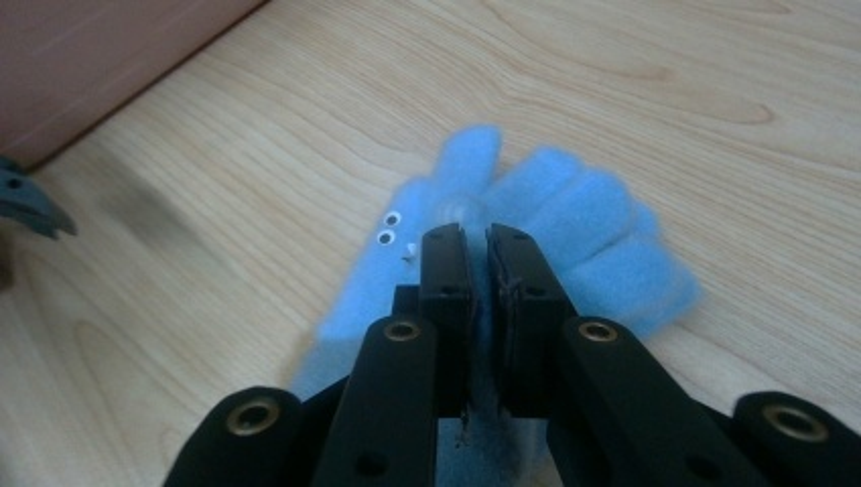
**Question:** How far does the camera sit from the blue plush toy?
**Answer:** 127 mm.

